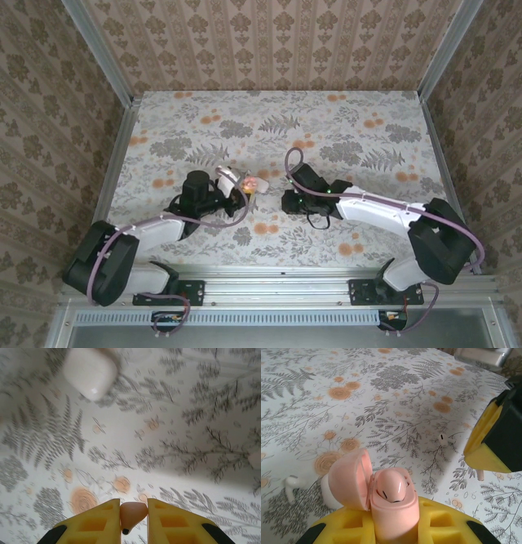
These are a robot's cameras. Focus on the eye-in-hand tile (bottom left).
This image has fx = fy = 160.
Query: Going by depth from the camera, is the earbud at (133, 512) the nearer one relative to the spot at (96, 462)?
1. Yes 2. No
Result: 1. Yes
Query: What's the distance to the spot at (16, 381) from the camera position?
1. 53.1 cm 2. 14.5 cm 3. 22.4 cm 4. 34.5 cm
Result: 3. 22.4 cm
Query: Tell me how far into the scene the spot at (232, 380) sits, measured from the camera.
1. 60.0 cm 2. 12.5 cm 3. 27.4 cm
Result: 2. 12.5 cm
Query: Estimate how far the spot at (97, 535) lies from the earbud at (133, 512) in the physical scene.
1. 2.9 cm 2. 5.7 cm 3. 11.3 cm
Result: 1. 2.9 cm
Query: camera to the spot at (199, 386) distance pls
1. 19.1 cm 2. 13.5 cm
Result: 2. 13.5 cm
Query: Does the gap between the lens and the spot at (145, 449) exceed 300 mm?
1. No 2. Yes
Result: 1. No
